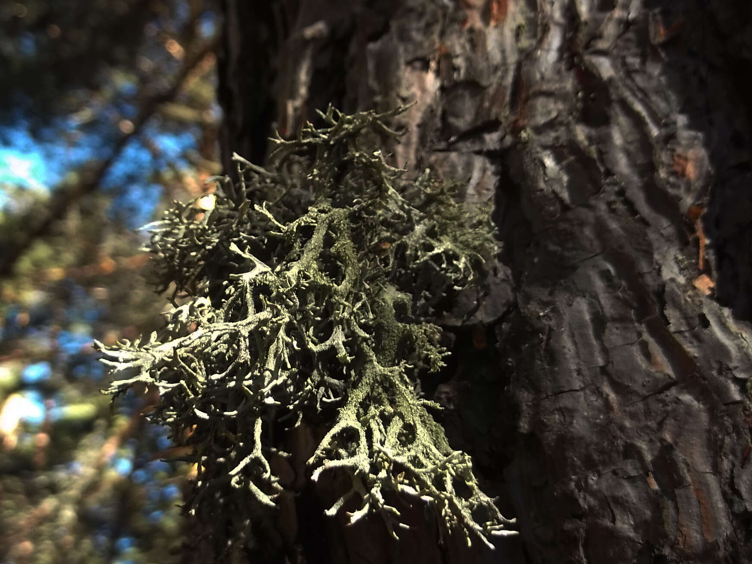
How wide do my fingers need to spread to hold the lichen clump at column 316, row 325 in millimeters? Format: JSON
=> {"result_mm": 72}
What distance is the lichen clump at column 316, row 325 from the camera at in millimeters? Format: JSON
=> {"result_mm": 130}
